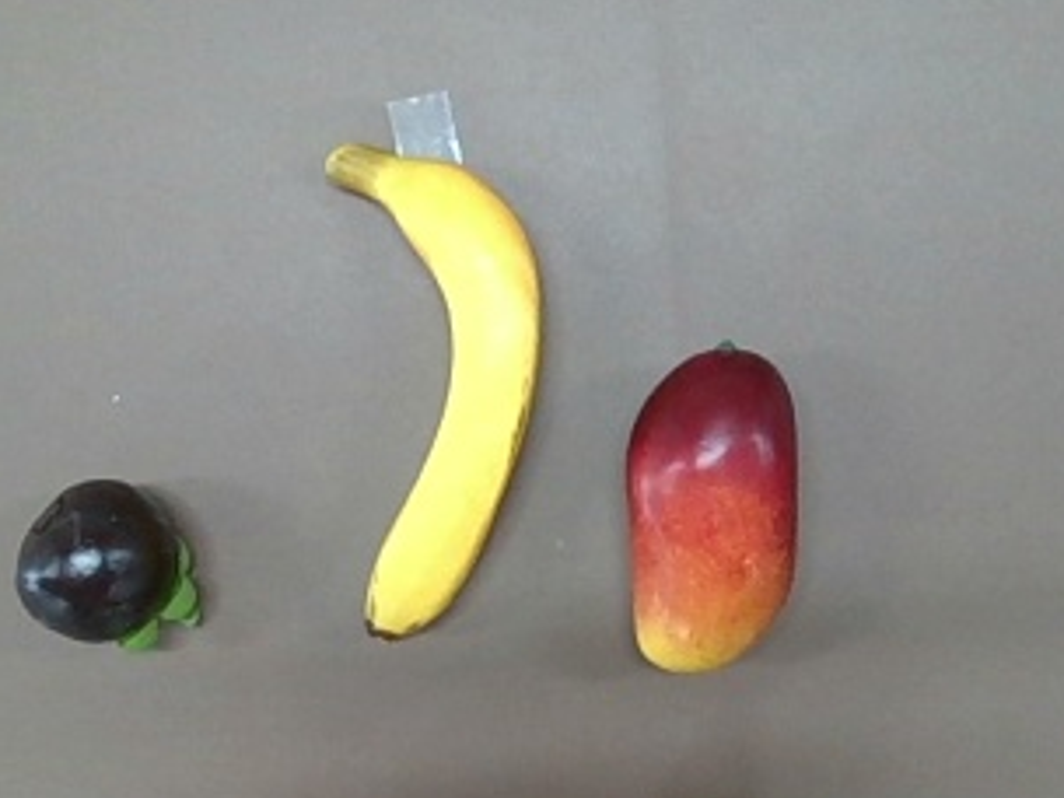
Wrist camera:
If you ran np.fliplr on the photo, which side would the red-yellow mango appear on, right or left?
left

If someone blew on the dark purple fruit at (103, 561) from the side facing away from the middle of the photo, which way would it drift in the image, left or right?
right

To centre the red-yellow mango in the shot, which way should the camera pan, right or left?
right

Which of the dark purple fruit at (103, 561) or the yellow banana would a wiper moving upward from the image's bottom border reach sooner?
the dark purple fruit

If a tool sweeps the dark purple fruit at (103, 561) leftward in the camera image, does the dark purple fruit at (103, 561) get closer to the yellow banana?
no

